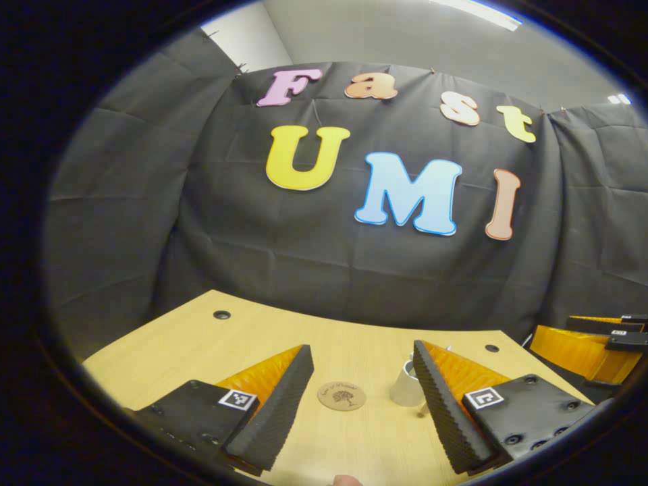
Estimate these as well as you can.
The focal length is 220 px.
the spot at <426, 333> z distance from camera = 69 centimetres.
the spot at <522, 293> z-depth = 67 centimetres.
farther from viewpoint the spot at <430, 151> vs the spot at <447, 340> = The spot at <430, 151>.
